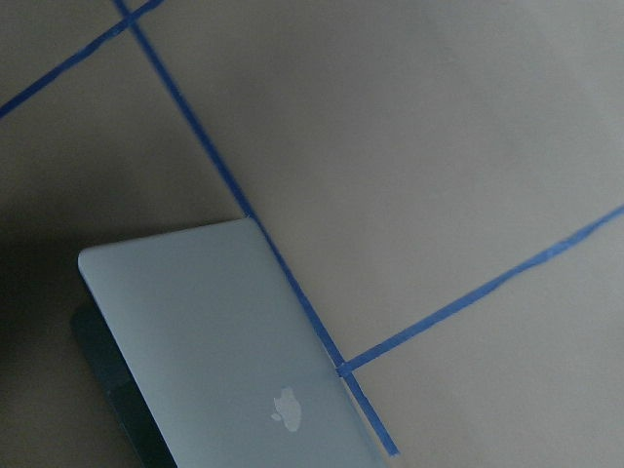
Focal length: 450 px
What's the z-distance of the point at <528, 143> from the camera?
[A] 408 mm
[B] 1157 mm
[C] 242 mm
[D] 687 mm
[A]
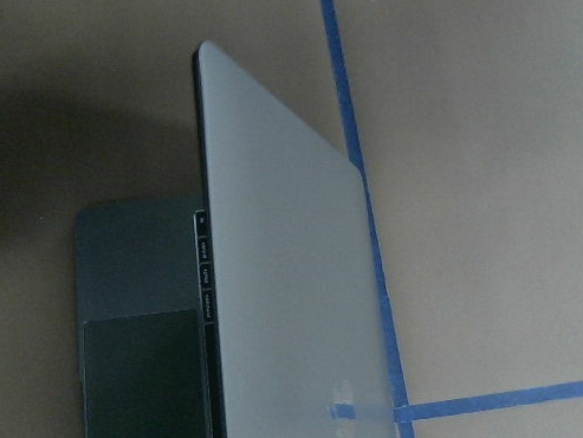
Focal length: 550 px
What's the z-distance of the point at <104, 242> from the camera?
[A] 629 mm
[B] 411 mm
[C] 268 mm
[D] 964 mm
[B]
